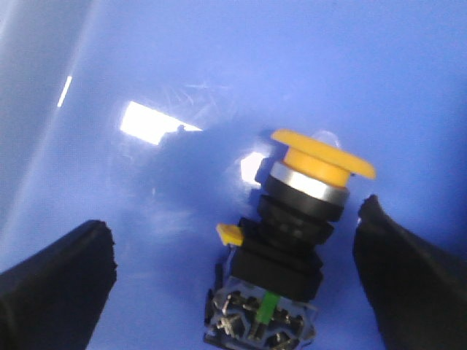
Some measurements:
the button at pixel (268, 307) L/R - right
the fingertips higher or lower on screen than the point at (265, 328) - higher
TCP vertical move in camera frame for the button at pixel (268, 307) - down
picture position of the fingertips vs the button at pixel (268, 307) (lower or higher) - higher
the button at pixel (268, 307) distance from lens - 12 cm
